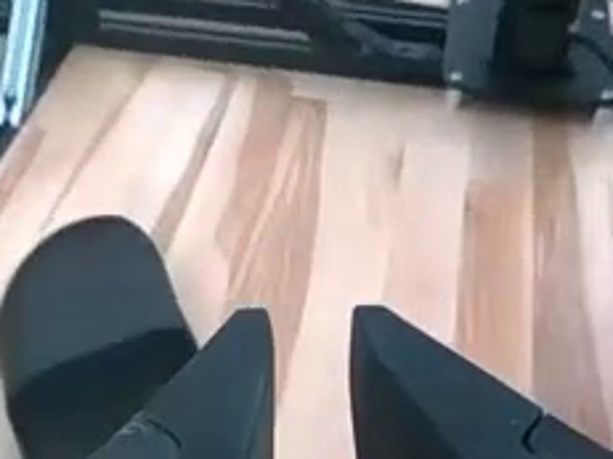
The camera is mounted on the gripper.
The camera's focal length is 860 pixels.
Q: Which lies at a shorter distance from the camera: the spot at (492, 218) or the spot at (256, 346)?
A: the spot at (256, 346)
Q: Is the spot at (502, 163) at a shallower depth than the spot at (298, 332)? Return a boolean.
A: false
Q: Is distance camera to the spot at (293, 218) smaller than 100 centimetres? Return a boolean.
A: true
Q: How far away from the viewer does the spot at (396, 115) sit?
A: 63.5 centimetres
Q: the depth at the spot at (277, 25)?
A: 68.8 centimetres
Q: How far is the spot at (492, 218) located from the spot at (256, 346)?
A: 49.0 centimetres
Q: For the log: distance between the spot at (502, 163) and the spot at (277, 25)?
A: 21.4 centimetres
